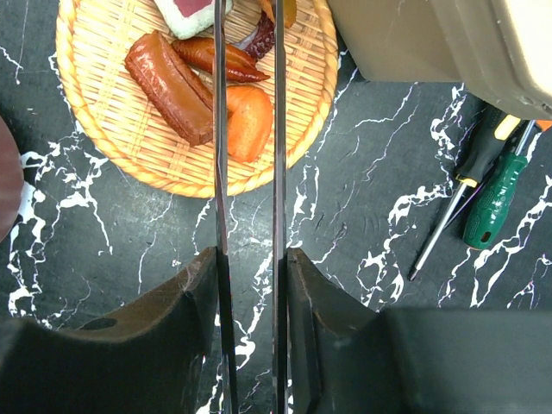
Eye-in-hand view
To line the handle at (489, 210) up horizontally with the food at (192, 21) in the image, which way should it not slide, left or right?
Right.
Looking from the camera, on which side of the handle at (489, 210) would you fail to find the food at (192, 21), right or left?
Right.
